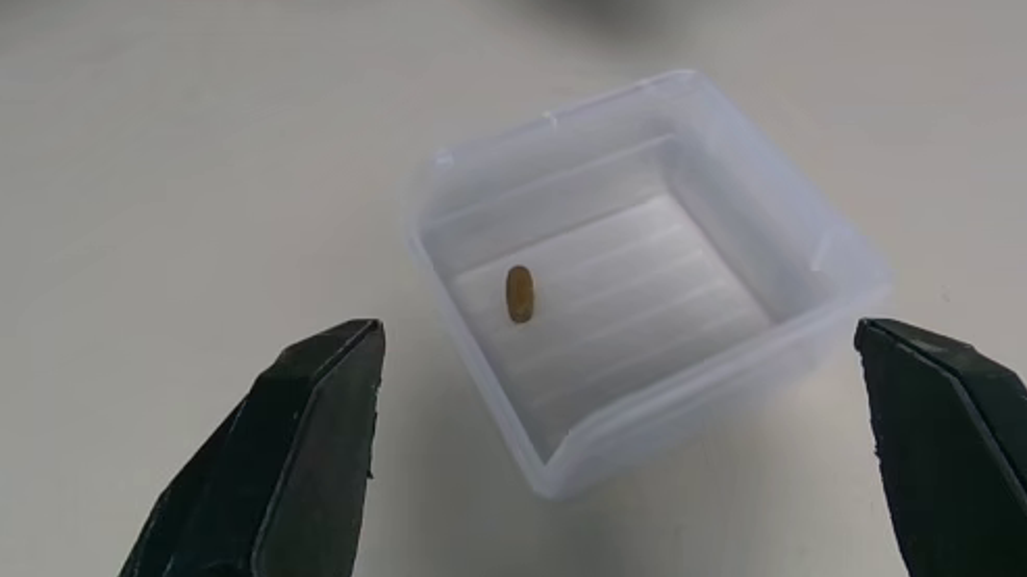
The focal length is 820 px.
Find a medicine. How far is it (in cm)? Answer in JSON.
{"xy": [521, 292], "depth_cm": 25.9}
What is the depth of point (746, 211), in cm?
29.0
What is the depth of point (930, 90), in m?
0.341
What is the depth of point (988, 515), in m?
0.087
